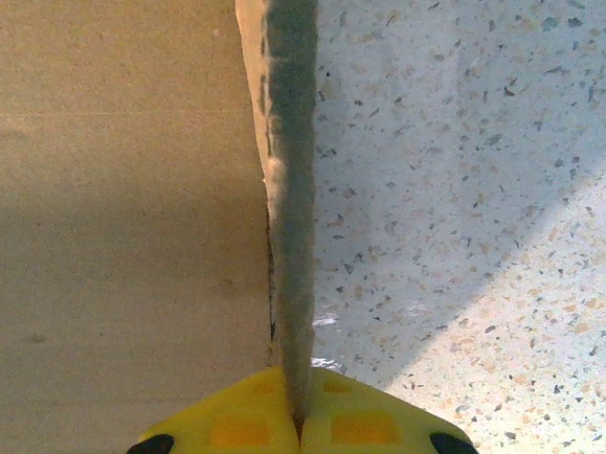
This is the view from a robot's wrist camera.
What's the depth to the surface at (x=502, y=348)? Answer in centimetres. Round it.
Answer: Looks like 13 centimetres.
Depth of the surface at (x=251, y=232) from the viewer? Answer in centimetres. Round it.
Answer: The surface at (x=251, y=232) sits about 11 centimetres away.
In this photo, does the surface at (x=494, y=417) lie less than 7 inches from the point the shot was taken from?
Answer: yes
